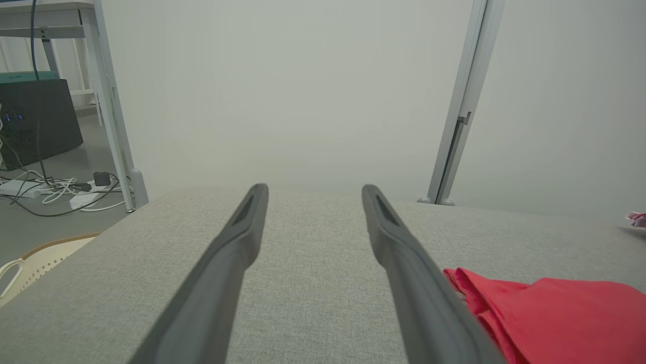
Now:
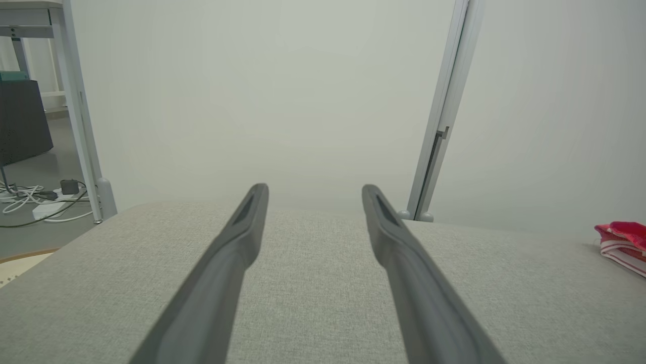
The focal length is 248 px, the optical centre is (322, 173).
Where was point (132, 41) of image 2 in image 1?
[159, 37]
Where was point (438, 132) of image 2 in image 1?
[459, 118]
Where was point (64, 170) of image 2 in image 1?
[94, 164]
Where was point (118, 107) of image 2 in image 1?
[147, 101]
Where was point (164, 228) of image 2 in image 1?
[201, 210]
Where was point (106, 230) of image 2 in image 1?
[148, 213]
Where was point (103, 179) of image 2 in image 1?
[135, 169]
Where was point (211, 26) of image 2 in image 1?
[233, 19]
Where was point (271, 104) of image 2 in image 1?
[292, 93]
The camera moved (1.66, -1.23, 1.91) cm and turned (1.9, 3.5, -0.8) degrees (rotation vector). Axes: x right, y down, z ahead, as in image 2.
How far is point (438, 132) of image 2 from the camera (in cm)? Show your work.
Same point in image 1: (459, 118)
Lens distortion: small
Corrected for the turn = (459, 118) rotated by (-1.9, -3.5, 0.8) degrees = (440, 130)
Shift in x = 440 - 438 = 2 px, too small to triangulate
Estimated depth ≈ 69.9 cm
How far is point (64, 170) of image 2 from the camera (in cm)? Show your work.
Same point in image 1: (94, 164)
Lens distortion: too large to triangulate
Estimated depth ≈ 133.4 cm
